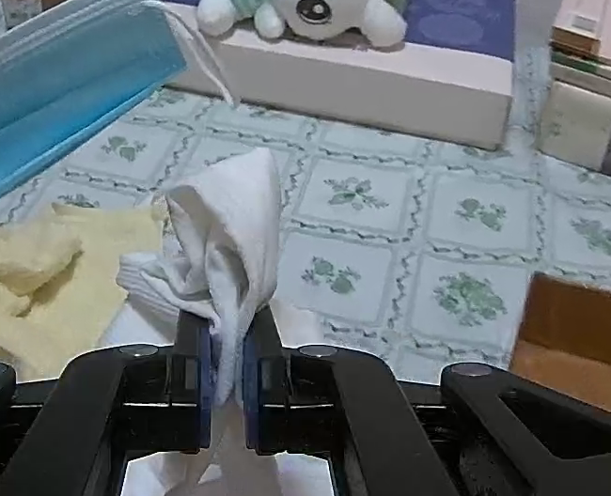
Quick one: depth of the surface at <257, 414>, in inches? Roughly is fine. Approx. 4 inches.
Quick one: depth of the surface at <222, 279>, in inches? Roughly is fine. Approx. 5 inches.
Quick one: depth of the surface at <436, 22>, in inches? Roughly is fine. Approx. 25 inches.
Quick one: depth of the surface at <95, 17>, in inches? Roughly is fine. Approx. 8 inches.
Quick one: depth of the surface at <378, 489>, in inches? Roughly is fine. Approx. 3 inches.
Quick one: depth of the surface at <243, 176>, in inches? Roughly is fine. Approx. 5 inches.
